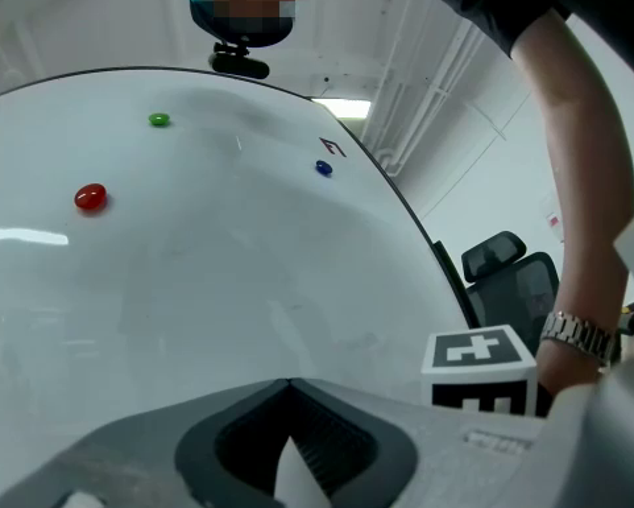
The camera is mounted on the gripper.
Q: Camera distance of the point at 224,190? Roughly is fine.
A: 0.20 metres
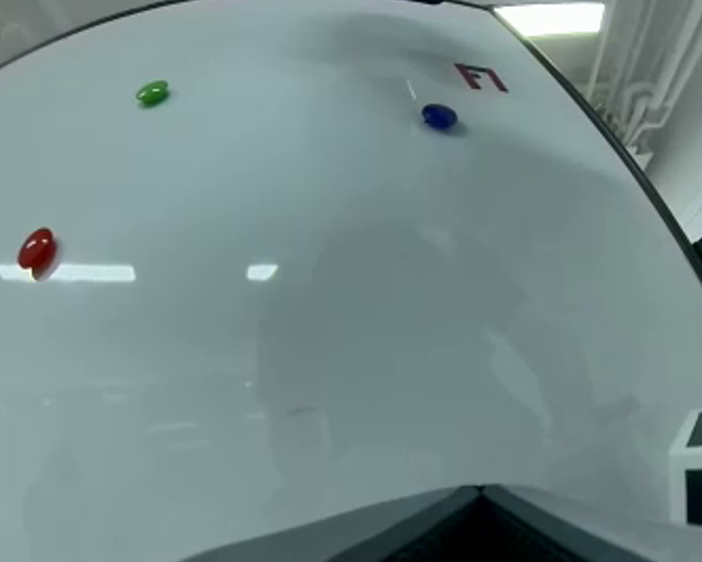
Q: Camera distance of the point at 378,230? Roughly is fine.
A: 0.20 metres
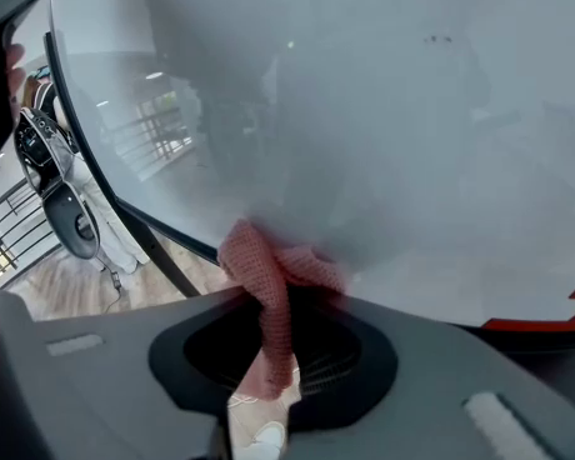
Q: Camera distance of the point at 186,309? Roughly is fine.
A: 0.07 metres
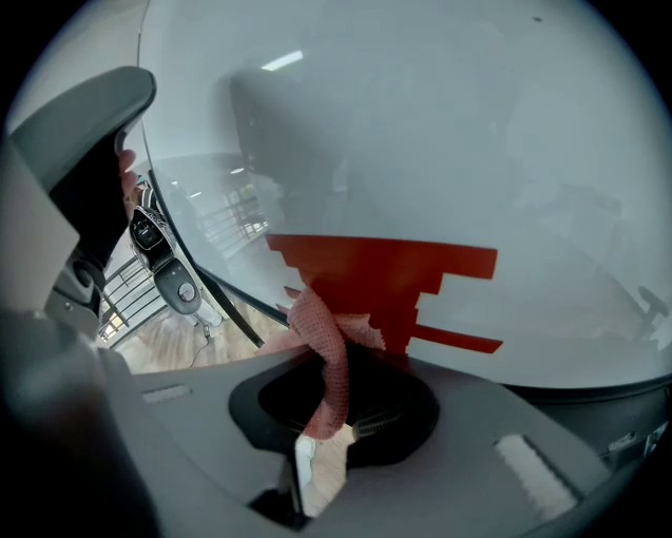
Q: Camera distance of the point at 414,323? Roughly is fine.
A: 0.07 metres
